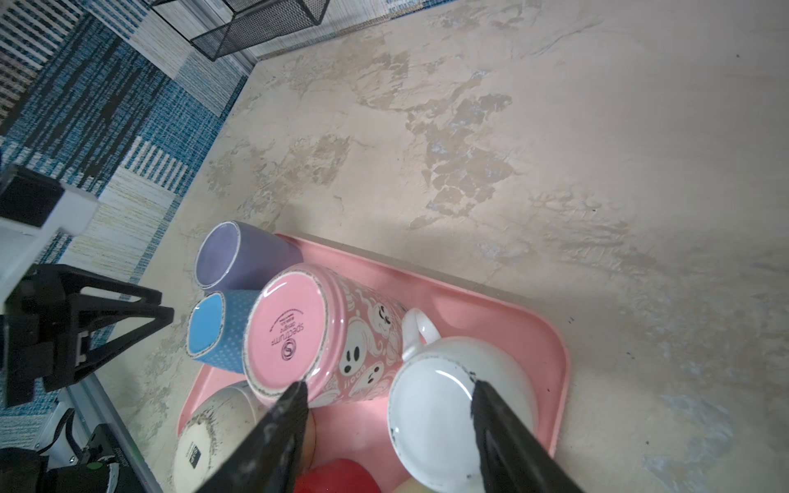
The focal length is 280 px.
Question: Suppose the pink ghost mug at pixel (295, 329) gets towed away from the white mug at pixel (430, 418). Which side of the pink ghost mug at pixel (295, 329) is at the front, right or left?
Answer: Left.

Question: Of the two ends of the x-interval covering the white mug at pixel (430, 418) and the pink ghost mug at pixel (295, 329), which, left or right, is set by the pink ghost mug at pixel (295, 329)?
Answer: Left.

